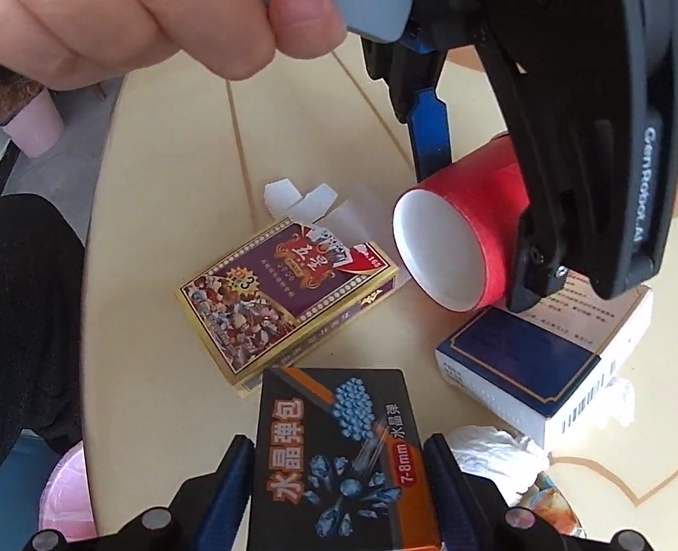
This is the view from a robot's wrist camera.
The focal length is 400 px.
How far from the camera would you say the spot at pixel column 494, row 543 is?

Roughly 6.3 centimeters.

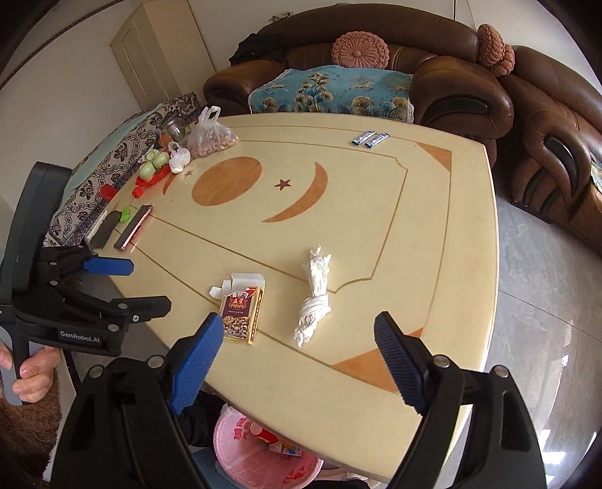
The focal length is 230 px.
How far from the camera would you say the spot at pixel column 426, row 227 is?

Roughly 35.8 centimeters.

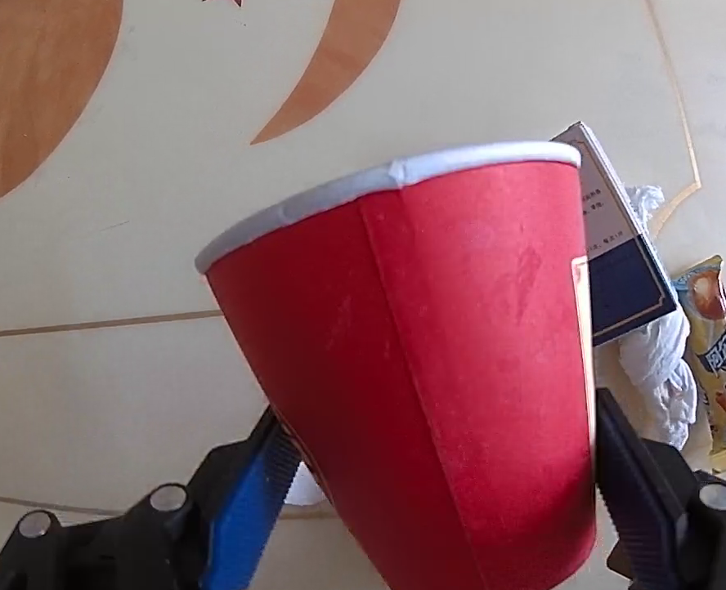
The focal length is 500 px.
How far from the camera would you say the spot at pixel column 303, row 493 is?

Roughly 22.7 centimeters.

